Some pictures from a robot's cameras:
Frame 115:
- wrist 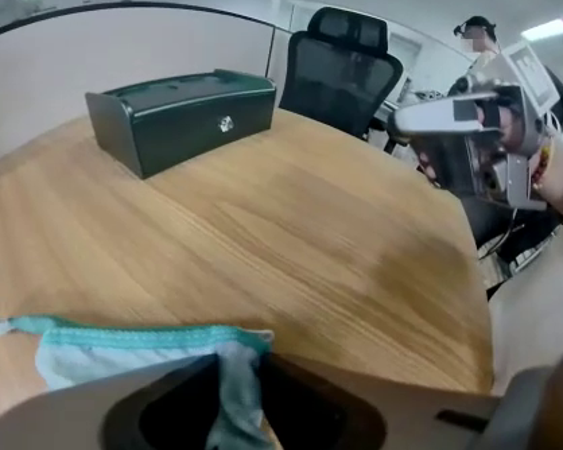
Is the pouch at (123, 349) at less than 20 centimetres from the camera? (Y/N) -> Y
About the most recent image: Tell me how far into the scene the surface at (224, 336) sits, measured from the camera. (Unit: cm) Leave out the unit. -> 9.6
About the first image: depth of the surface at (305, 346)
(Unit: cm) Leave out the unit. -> 11.3
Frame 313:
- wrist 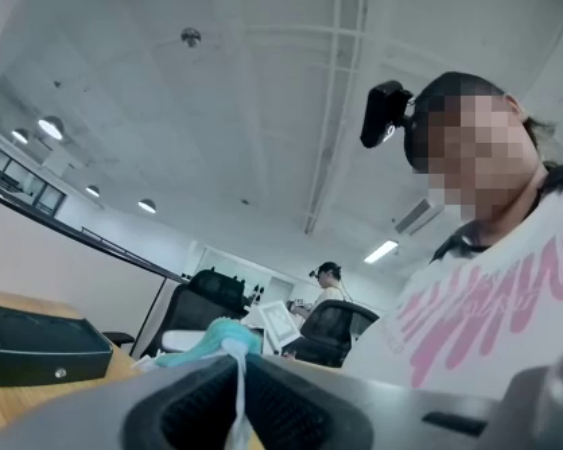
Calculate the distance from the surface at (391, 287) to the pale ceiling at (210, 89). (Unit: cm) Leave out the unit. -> 602.7
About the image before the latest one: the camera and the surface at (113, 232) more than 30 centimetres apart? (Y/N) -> N
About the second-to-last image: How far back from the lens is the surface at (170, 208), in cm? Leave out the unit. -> 16.7
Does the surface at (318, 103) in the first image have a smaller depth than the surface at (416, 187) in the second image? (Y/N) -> Y
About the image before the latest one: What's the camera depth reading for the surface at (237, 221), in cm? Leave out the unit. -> 17.4
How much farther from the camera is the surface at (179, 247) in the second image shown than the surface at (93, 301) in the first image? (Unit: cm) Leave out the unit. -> 503.0
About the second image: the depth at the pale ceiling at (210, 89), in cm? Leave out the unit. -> 265.6
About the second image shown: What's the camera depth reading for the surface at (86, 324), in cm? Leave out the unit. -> 29.9
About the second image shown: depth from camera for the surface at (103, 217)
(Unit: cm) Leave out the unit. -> 474.5
